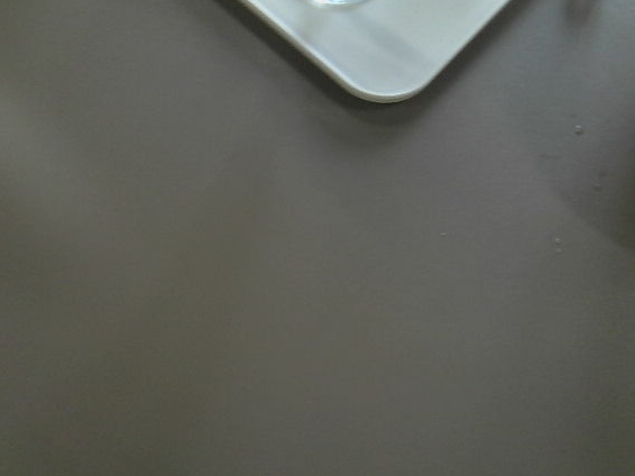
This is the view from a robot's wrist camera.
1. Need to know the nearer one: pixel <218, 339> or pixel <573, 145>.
pixel <218, 339>
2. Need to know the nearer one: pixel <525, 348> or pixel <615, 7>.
pixel <525, 348>
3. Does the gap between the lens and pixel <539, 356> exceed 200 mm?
Yep
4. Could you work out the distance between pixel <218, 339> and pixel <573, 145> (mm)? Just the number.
241
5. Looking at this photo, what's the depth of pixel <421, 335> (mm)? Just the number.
283
